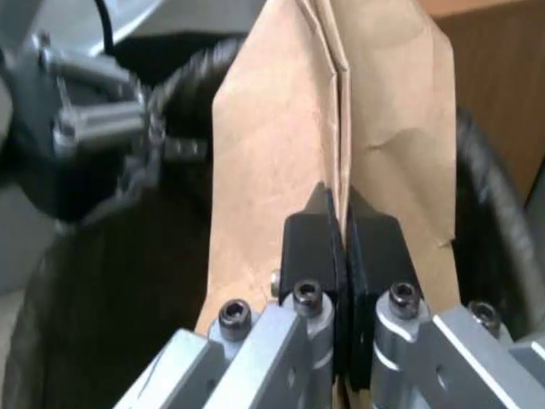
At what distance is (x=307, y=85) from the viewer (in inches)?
5.78

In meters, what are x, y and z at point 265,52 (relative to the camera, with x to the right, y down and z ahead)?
(-0.003, -0.050, 0.158)

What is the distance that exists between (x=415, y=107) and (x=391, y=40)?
0.024m

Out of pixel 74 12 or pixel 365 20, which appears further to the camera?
pixel 74 12

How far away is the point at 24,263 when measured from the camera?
617 millimetres

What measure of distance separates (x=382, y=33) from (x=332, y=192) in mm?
61

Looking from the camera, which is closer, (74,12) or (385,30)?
(385,30)

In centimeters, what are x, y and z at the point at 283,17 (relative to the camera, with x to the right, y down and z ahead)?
(0.5, -6.2, 15.7)

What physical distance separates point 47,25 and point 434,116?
0.445 m

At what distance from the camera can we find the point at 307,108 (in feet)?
0.477

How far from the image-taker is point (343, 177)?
0.405ft

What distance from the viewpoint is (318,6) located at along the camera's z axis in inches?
5.52

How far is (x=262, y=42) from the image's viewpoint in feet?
0.523

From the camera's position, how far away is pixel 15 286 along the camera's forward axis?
2.068 feet

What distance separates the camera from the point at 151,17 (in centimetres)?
52.7

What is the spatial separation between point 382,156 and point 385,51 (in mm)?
34

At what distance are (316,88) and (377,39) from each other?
0.105 ft

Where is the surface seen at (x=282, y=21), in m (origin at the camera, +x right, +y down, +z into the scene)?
(0.005, -0.060, 0.156)

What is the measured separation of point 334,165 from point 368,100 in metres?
0.032

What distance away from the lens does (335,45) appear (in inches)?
5.21
